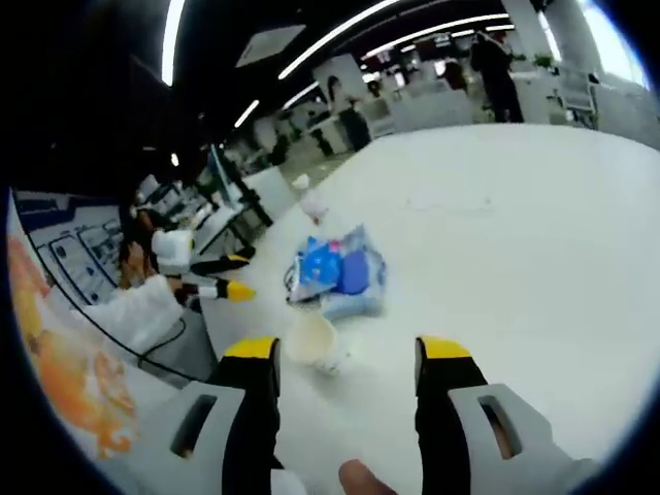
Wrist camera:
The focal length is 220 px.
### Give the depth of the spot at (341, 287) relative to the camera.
Around 391 mm

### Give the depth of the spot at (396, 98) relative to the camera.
Around 2290 mm

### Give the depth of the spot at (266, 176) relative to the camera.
Around 2060 mm

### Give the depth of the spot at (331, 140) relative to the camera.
Around 4022 mm

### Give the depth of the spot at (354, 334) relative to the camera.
Around 319 mm

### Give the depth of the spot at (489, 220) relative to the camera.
Around 349 mm

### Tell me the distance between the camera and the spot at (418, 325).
Around 281 mm

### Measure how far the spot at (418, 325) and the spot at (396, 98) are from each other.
Around 2847 mm

